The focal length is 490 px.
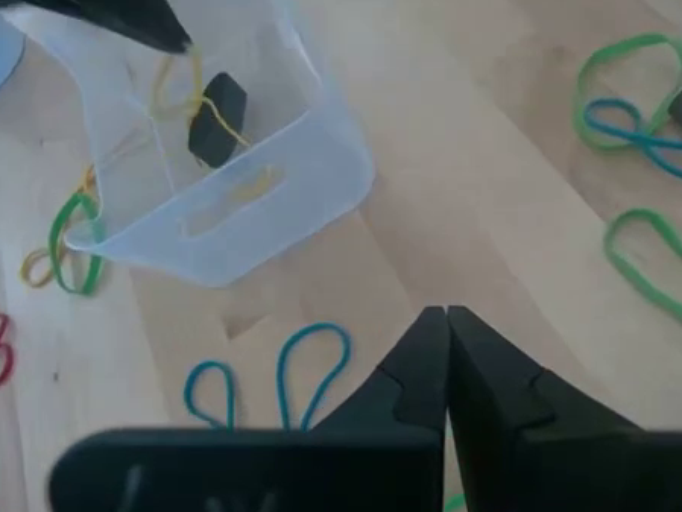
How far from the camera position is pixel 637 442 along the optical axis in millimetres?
36

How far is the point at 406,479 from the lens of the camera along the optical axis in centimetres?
3.3

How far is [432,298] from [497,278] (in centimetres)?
3.2

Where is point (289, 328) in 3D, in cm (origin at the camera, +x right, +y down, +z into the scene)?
(-2.5, 3.7, 25.6)

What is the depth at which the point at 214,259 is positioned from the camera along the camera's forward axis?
0.850 ft

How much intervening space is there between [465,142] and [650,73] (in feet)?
0.316

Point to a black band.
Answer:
(222,102)

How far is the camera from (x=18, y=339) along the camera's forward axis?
0.336 metres

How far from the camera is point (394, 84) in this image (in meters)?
0.290

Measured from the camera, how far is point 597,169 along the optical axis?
22.0 centimetres

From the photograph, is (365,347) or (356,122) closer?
(365,347)

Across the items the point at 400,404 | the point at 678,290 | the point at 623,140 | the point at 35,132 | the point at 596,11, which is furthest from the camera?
the point at 35,132

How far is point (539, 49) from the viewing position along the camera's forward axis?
0.258m

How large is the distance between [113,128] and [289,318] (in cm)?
22.6

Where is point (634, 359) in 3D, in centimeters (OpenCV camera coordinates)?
(11.8, 4.2, 18.6)

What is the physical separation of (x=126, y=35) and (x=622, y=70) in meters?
0.246

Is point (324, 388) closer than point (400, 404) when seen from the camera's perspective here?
No

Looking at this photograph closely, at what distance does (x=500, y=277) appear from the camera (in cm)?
22.1
